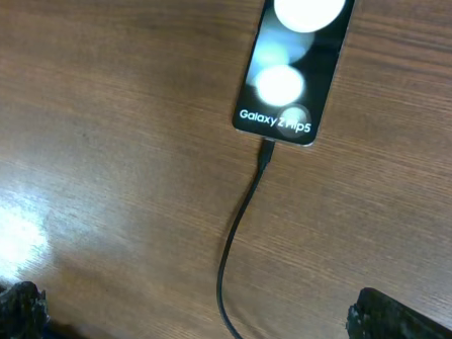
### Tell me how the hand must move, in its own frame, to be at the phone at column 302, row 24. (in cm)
right 8.3 cm, up 7.7 cm and forward 22.7 cm

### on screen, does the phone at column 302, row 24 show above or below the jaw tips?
above

